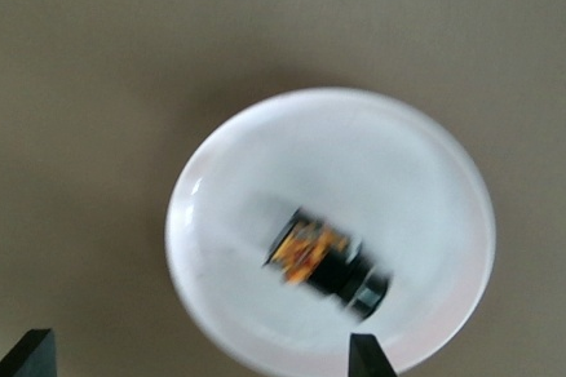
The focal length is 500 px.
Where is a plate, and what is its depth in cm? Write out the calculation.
Location: (405, 174)
Edge pixels: (170, 278), (488, 195)
Size in the image = √((488 − 170)² + (278 − 195)²) = 329 px
Actual size ≈ 18.9 cm
Distance from the camera = focal length × actual size / size in the image = 500 × 18.9 / 329 = 28.7 cm
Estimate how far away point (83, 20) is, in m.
0.290
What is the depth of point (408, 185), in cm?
28.2
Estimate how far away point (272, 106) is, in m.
0.273
